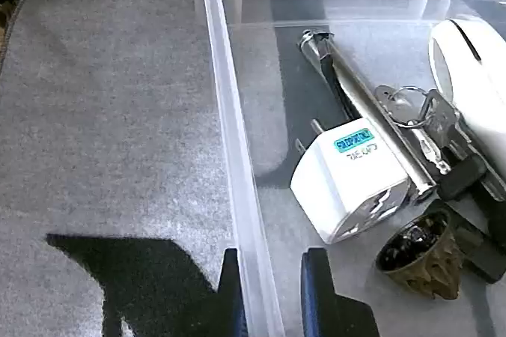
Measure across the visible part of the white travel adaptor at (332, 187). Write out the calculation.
Physical size ~ 3.9 cm
Endpoints: (301, 208), (390, 151)
Size in the image = sqrt((390 - 301)**2 + (208 - 151)**2) = 106 px
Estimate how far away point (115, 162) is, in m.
0.20
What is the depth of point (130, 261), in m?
0.17
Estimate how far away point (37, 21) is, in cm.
23.3
